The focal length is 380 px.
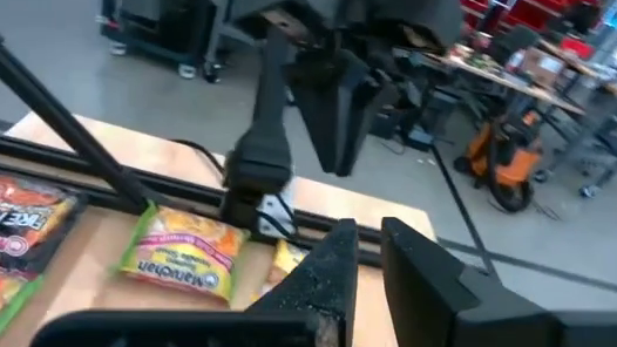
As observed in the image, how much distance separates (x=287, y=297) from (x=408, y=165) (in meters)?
2.775

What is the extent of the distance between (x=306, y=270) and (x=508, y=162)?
115.91 inches

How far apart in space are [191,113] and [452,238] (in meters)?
1.720

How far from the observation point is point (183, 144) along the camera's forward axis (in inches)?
27.28

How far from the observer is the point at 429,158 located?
293.4 centimetres

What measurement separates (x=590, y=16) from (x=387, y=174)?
3141 millimetres

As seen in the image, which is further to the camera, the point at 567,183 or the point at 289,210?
the point at 567,183

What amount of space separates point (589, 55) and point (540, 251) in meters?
2.198

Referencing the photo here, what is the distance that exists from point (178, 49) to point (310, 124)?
2.556m

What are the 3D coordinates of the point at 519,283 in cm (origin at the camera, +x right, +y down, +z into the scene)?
(122.4, 63.7, 212.5)

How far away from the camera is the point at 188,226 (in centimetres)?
50.5

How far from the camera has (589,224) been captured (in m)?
3.022

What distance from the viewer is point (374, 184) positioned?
2399 mm

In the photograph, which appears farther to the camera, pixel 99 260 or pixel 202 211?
pixel 202 211

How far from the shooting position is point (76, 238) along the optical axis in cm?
48.4

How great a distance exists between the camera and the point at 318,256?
78mm

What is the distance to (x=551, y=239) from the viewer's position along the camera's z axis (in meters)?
2.639

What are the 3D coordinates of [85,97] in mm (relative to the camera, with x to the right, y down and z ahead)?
(-1161, -395, 2020)

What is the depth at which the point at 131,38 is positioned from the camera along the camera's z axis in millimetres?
2454

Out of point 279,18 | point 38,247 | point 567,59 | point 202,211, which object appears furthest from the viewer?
point 567,59

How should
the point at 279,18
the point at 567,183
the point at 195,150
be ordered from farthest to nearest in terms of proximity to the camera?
1. the point at 567,183
2. the point at 195,150
3. the point at 279,18

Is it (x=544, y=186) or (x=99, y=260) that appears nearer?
(x=99, y=260)

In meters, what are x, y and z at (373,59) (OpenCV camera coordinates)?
(0.047, -0.082, 0.268)
